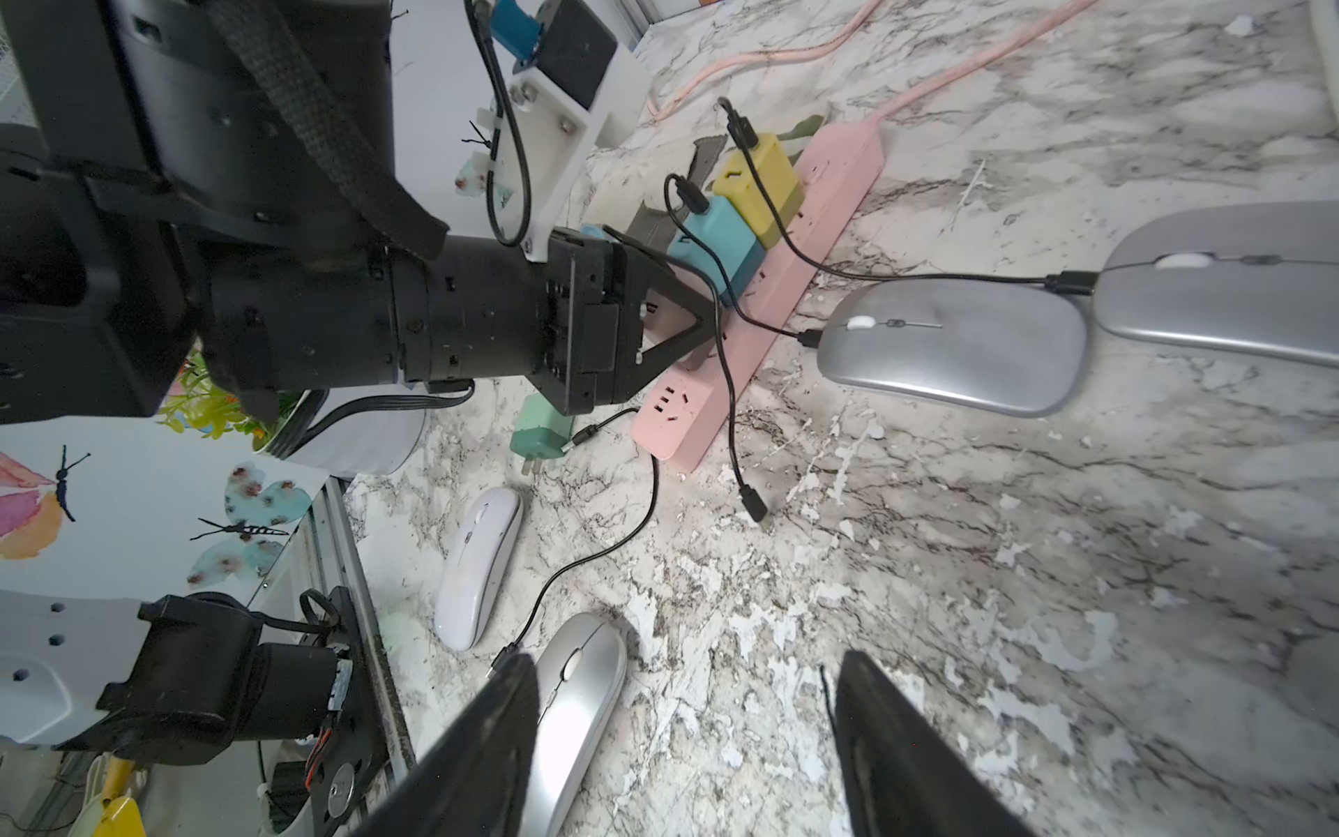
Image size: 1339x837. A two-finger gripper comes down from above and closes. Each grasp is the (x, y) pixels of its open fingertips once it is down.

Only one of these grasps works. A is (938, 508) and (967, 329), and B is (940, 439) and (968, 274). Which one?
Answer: B

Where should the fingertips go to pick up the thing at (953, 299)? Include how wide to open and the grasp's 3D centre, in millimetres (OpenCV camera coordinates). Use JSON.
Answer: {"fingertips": [[907, 432], [950, 276]], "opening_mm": 82, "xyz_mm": [126, -30, 229]}

